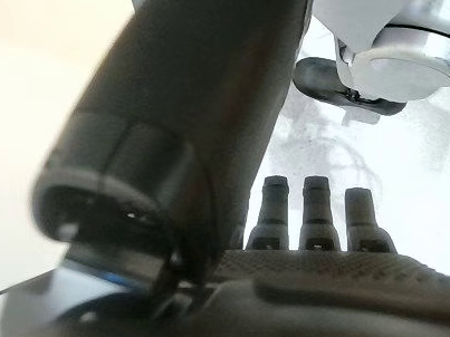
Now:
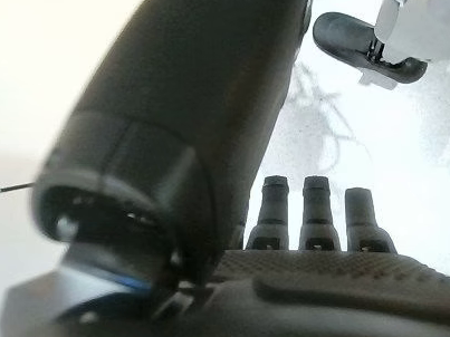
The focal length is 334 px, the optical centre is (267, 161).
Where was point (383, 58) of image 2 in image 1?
[361, 96]
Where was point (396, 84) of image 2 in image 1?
[380, 117]
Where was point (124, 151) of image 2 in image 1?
on the gripper
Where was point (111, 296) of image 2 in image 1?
on the gripper
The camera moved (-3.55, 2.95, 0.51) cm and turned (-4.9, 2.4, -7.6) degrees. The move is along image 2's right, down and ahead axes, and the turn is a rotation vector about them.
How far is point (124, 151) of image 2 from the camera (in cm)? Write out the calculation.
Match in image 1: it moves with the camera, so can't triangulate
Depth ≈ 4.8 cm
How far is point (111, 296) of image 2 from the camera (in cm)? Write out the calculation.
Match in image 1: it moves with the camera, so can't triangulate
Depth ≈ 5.8 cm
